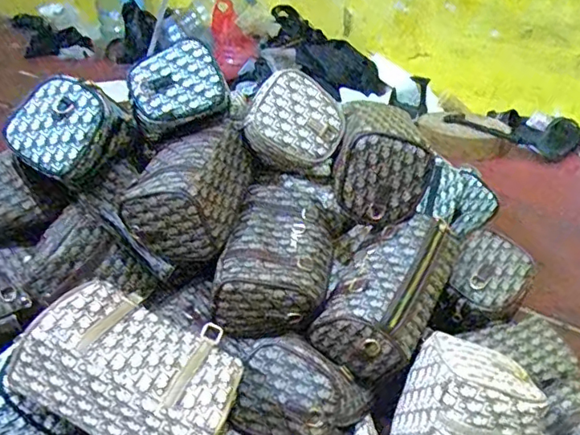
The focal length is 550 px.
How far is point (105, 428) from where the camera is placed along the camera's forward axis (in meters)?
0.604

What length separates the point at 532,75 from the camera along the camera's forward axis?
2.179m

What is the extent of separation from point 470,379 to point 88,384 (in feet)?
1.365

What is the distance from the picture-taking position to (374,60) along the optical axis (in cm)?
258.8

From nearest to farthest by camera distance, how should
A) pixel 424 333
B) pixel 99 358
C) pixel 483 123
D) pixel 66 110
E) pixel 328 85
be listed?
pixel 99 358 < pixel 424 333 < pixel 66 110 < pixel 483 123 < pixel 328 85

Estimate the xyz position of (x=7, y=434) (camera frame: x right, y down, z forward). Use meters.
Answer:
(-0.338, 0.260, 0.659)

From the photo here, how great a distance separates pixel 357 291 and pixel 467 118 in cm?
163.3

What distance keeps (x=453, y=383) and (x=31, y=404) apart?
48.0cm

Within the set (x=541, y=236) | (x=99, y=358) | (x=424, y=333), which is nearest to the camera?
(x=99, y=358)

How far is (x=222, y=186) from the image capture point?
0.816 m

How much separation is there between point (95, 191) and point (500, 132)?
5.452 ft

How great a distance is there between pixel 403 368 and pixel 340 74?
2116 millimetres

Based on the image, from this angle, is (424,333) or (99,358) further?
(424,333)

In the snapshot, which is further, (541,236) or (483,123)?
(483,123)

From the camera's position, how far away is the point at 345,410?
0.699m

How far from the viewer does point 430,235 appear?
30.65 inches

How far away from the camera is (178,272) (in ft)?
2.693

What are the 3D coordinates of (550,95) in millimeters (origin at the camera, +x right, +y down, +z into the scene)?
(1029, -483, 2174)

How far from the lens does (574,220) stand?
1.524 metres

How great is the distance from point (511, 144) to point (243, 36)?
140.5cm

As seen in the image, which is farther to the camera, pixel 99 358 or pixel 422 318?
pixel 422 318

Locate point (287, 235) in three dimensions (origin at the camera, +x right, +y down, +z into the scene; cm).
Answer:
(-0.4, 2.7, 81.1)

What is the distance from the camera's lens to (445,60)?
2280 mm
